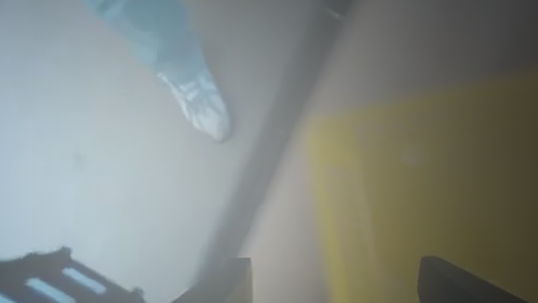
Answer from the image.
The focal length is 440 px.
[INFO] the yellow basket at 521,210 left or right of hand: right
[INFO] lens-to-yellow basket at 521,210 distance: 208 millimeters
